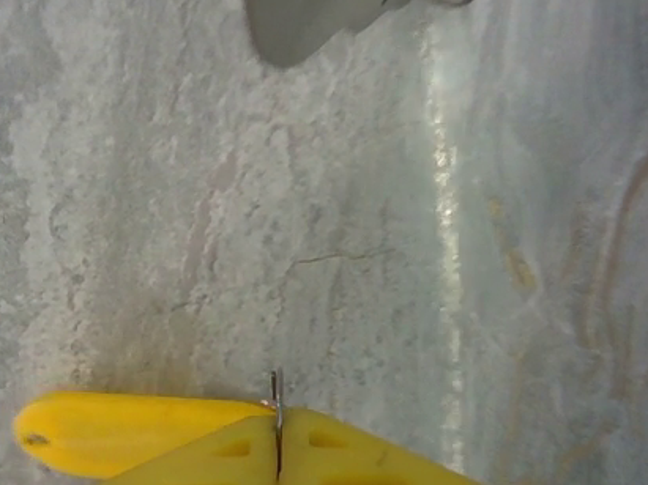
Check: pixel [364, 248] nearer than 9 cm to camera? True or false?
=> False.
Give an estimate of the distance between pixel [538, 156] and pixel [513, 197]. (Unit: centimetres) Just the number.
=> 1.1
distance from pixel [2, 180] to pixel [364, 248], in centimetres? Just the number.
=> 7.0
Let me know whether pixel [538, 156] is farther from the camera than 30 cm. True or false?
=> False.
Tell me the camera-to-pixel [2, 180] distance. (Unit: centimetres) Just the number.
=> 10.3
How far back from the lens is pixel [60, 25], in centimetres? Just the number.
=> 10.5
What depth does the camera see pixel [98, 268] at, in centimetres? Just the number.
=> 10.9
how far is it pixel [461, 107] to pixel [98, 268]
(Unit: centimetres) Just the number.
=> 8.1
